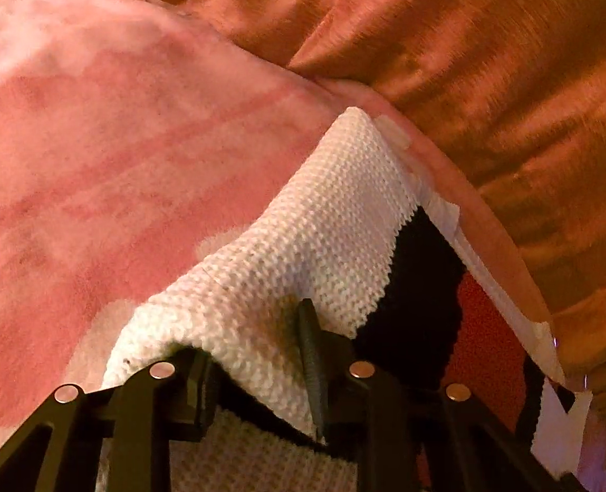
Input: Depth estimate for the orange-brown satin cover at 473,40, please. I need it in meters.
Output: 0.182 m
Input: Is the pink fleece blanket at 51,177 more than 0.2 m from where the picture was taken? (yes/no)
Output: no
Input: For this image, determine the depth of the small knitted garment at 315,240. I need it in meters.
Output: 0.122 m
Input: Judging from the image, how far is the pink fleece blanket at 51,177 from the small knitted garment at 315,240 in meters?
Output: 0.110 m
